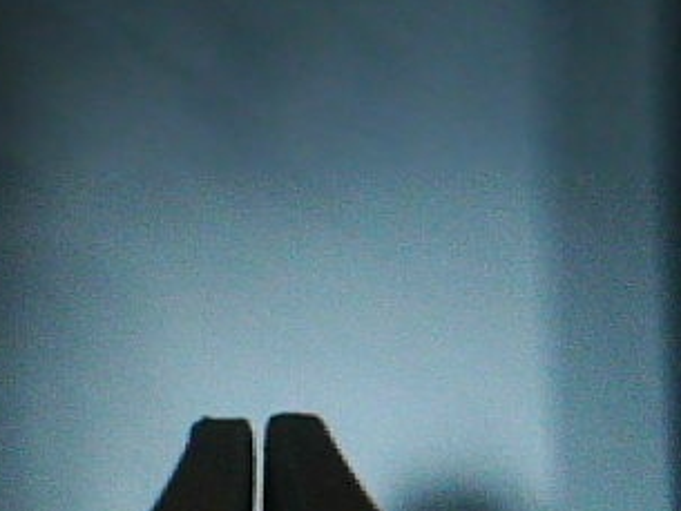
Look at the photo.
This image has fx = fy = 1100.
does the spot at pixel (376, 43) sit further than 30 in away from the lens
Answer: no
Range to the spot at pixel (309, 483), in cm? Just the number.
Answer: 10.5
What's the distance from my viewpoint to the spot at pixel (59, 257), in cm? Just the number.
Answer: 40.6
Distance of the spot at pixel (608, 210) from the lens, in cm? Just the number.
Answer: 42.9
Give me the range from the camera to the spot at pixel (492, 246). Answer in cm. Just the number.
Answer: 42.4
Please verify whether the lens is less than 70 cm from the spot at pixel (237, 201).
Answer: yes
